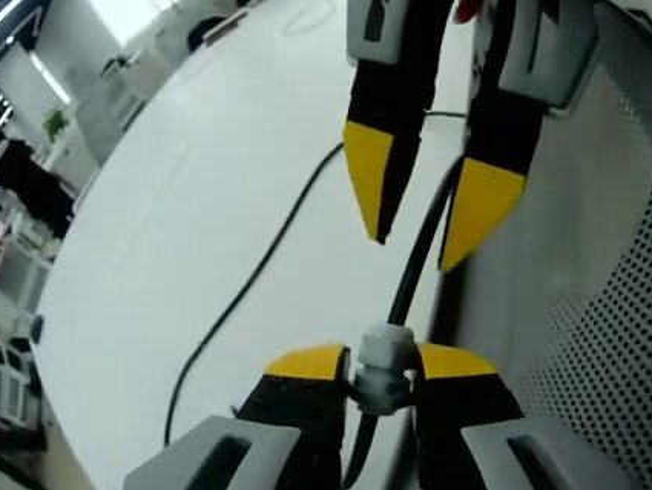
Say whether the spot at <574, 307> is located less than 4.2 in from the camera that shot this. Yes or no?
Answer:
no
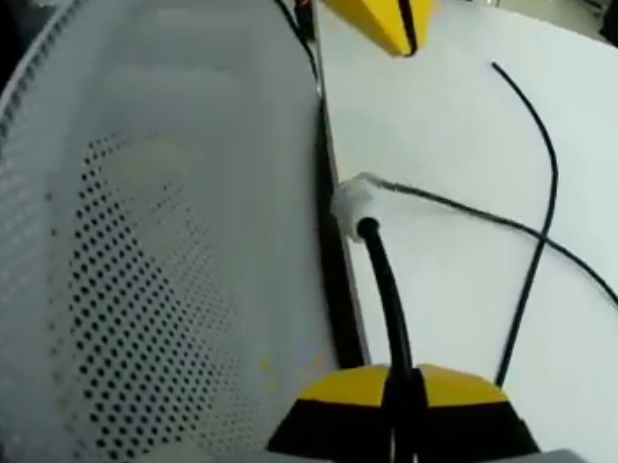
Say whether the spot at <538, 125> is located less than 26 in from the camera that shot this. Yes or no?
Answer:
yes
